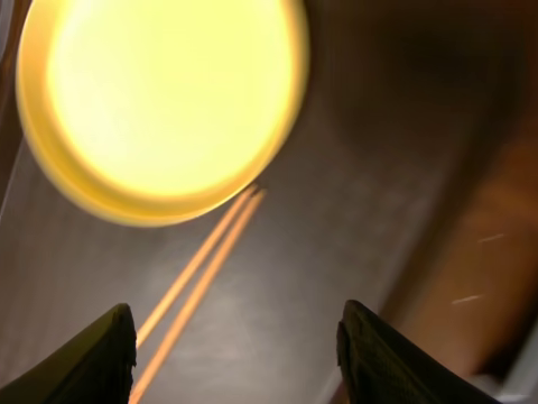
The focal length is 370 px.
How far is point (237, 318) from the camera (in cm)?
24.3
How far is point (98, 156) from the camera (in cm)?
25.6
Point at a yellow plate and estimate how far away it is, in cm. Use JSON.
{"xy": [160, 85], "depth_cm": 24.0}
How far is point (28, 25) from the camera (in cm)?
23.5
